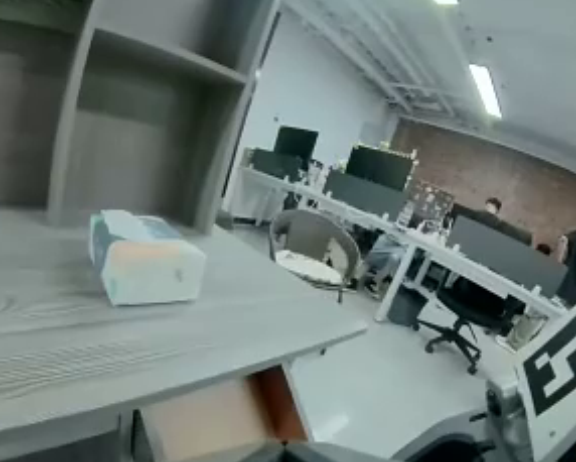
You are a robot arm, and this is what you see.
**Question:** what depth is the tissue box at (x=144, y=257) at
**Answer:** 9.7 in from the camera.

**Question:** Point (x=89, y=170) is less than 40 in from camera, true? True or false?
**Answer:** True.

**Question:** For my depth test, please say which of point (x=379, y=61) and point (x=446, y=406) is the farther object.
**Answer:** Point (x=379, y=61), by depth.

**Question:** Is the distance from the camera to point (x=496, y=392) smaller than the distance from the camera to point (x=297, y=116)? True or false?
**Answer:** True.

**Question:** Quick one: depth of point (x=446, y=107)?
**Answer:** Close to 178.5 in.

**Question:** How far off is point (x=166, y=35) from whoever took this picture?
**Answer:** Close to 19.1 in.

